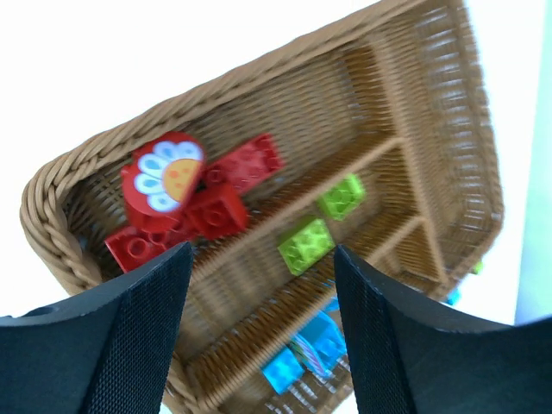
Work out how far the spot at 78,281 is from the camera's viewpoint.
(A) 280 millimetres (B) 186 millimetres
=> B
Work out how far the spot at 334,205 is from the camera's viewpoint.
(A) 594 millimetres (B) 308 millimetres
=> B
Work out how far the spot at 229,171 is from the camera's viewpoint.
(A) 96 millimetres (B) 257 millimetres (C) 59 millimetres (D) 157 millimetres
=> B
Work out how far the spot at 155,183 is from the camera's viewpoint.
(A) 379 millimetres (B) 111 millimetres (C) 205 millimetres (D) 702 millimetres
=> C
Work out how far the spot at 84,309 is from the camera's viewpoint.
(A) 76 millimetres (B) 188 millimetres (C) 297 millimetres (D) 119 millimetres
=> A
